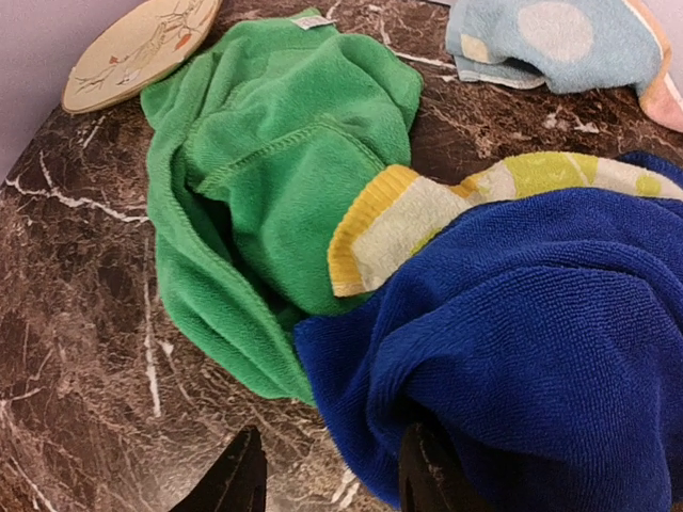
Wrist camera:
1. To centre the royal blue towel near (x=527, y=335) in a zoomed-in view, which direction should the image itself be dragged, right or left?
[a] right
[b] left
b
2. From the camera's perspective, should a hand pushing the tan round disc sideways away from the gripper start on its right or left side?
[a] right
[b] left
a
